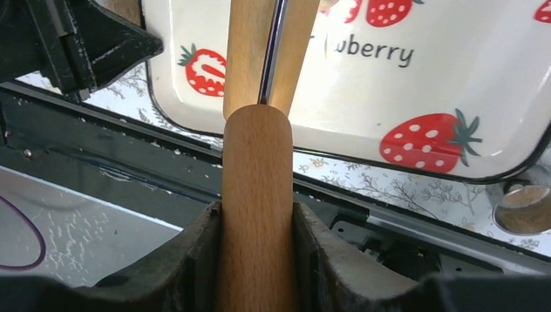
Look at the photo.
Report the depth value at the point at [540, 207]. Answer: Approximately 34.7 centimeters.
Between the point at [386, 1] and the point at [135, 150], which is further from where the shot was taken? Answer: The point at [135, 150].
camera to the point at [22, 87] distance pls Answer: Approximately 41.0 centimeters.
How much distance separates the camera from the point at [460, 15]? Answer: Approximately 29.1 centimeters.
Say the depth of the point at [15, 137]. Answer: Approximately 45.0 centimeters.
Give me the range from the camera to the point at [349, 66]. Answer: Approximately 32.9 centimeters.
